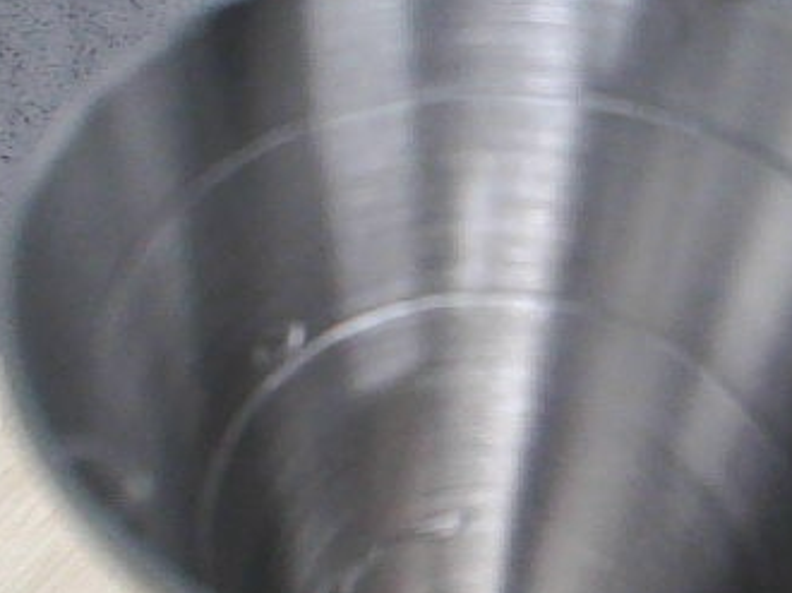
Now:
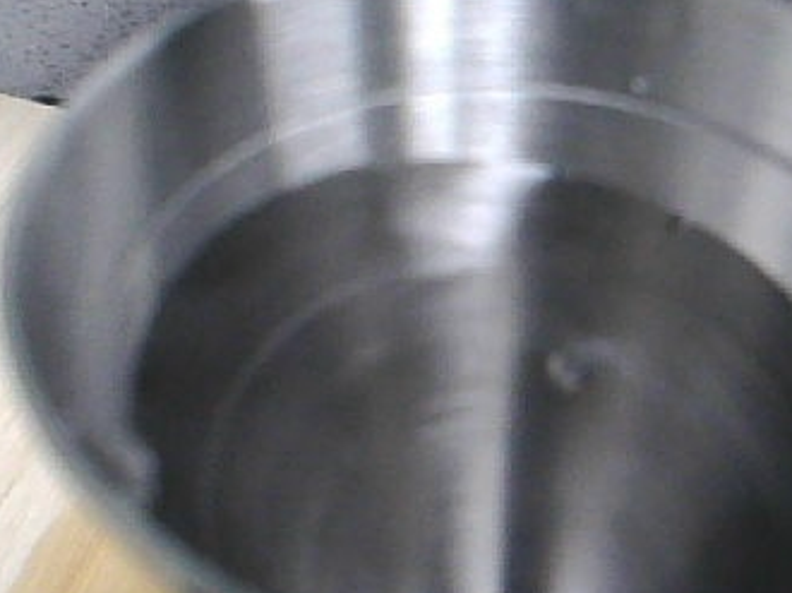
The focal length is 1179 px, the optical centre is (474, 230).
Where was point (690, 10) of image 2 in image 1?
moved
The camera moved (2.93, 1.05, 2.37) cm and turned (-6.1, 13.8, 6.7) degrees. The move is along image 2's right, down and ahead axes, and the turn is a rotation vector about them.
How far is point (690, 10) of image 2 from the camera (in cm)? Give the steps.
Match in image 1: it moved, so can't triangulate
Depth by eye ≈ 12.6 cm
